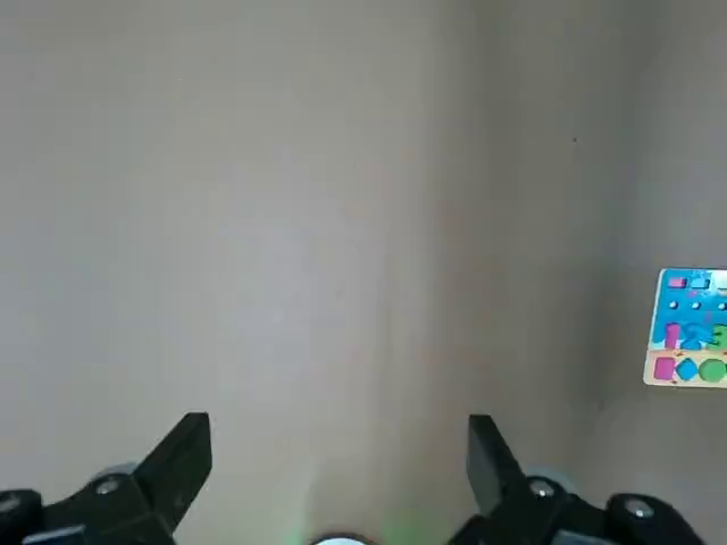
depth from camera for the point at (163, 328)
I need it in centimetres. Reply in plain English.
Approximately 65.5 cm.
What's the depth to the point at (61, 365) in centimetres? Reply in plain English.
Somewhere near 67.1 cm.
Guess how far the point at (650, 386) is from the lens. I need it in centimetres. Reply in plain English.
Somewhere near 65.6 cm.
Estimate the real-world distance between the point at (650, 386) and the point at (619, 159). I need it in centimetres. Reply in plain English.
It's about 34.0 cm.
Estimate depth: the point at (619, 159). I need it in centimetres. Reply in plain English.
It's 59.6 cm away.
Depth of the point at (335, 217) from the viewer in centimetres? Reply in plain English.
I'd say 62.0 cm.
